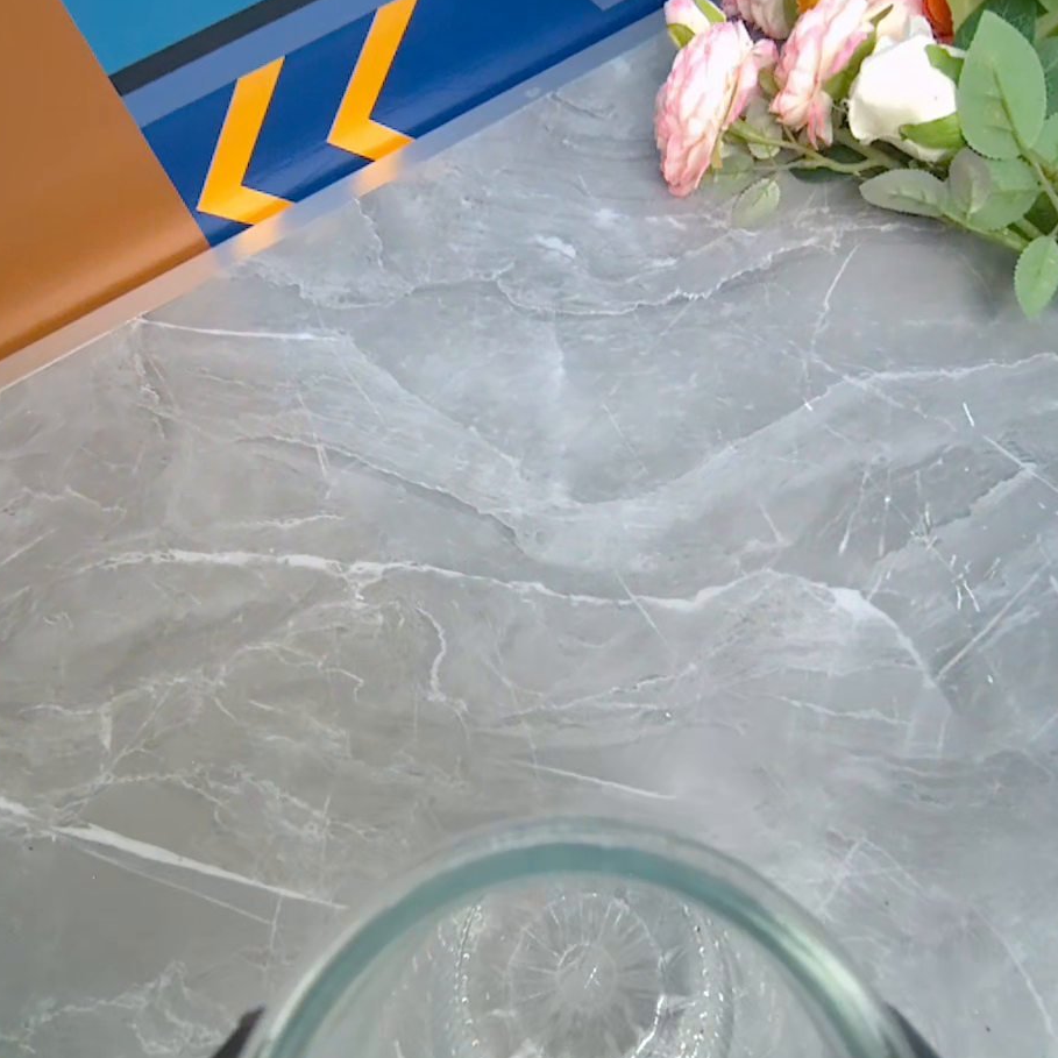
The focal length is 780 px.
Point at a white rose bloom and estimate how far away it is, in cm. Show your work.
Position in the image: (900, 91)
Edges: (854, 80), (956, 104)
Size in the image = √((956 − 854)² + (104 − 80)²) = 105 px
True size ≈ 4.6 cm
Distance = focal length × true size / size in the image = 780 × 4.6 / 105 = 34.2 cm
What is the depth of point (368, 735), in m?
0.326
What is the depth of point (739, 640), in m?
0.327
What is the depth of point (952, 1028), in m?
0.270
